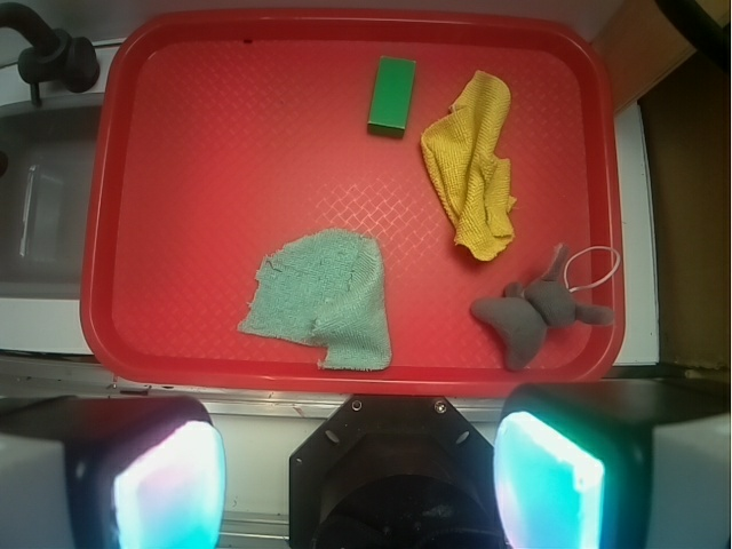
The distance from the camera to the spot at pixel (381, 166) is 303 millimeters.
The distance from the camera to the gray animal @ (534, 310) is 260 millimeters.
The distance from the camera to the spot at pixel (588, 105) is 300 millimeters.
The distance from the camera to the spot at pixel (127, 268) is 298 millimeters.
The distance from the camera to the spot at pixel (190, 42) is 318 millimeters.
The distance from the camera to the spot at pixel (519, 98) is 306 millimeters.
